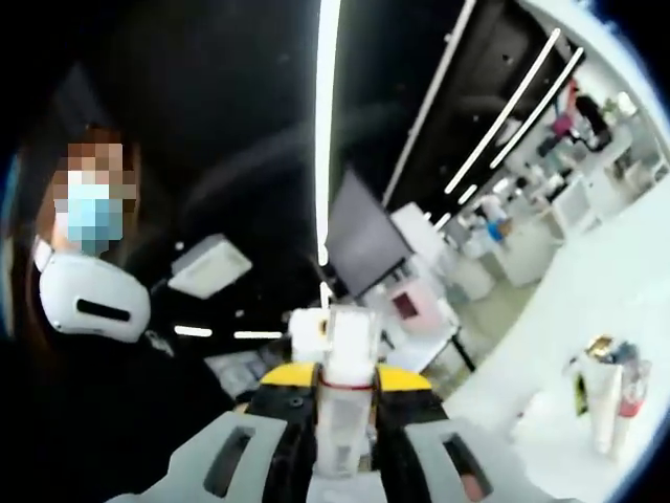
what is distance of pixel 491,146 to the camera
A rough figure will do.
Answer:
Roughly 417 centimetres.
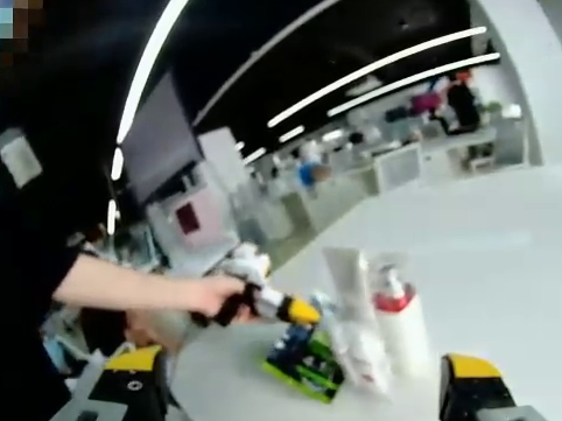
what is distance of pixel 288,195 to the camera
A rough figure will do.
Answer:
Roughly 355 centimetres.
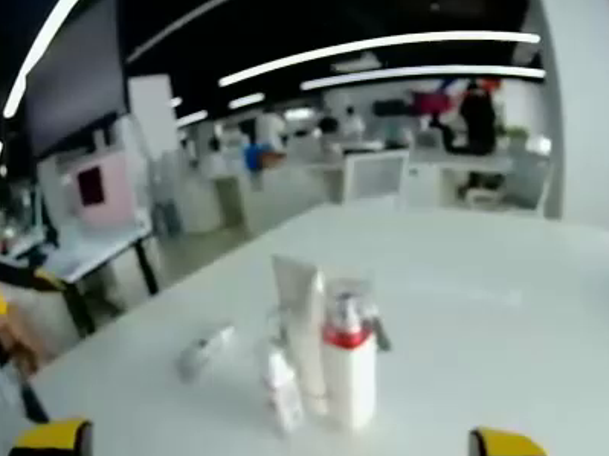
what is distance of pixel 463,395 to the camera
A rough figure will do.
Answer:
Roughly 31 centimetres.
